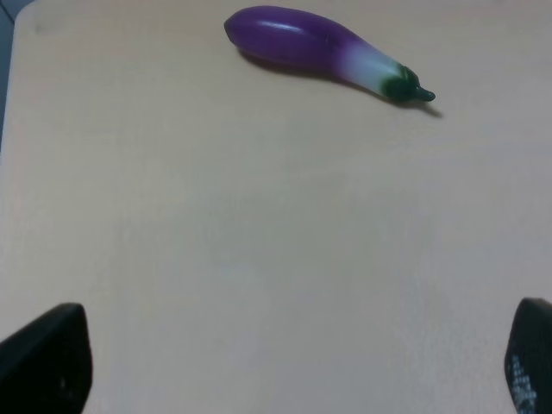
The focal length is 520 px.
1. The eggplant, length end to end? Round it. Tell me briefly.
It's 7 inches long.
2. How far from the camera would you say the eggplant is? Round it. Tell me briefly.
Around 19 inches.
